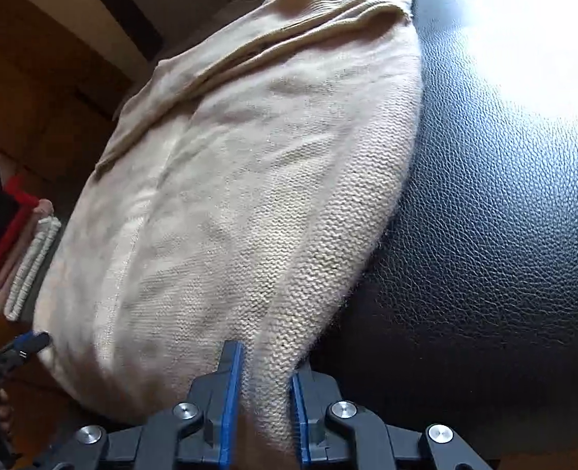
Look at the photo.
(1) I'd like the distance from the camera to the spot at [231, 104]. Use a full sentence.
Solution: From the lens, the spot at [231, 104] is about 24.2 centimeters away.
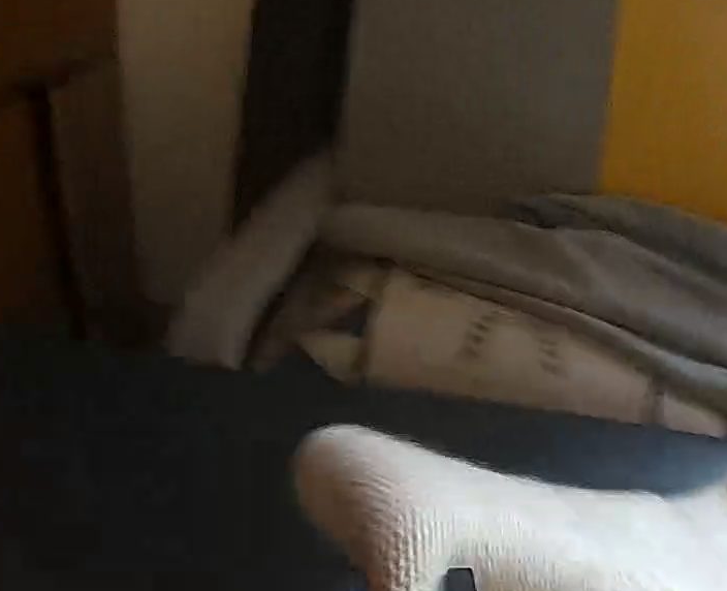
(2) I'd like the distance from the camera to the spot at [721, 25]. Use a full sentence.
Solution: From the lens, the spot at [721, 25] is about 80.4 centimeters away.
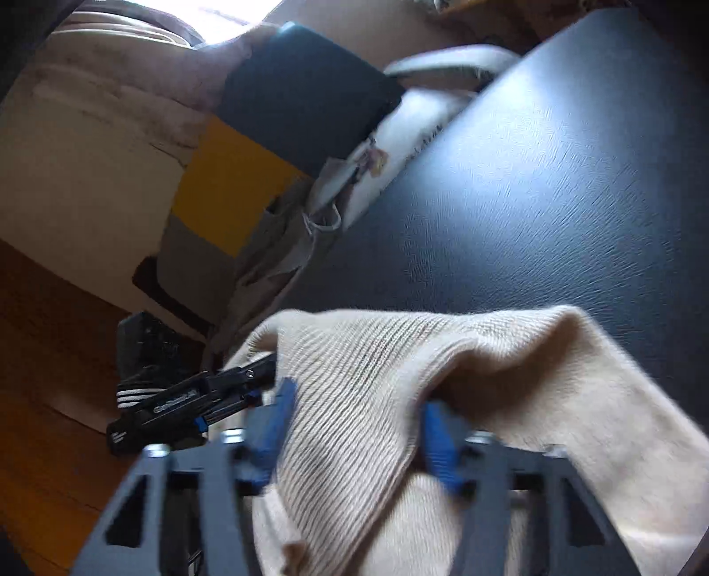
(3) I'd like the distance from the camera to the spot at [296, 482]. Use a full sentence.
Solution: From the lens, the spot at [296, 482] is about 8.8 centimeters away.
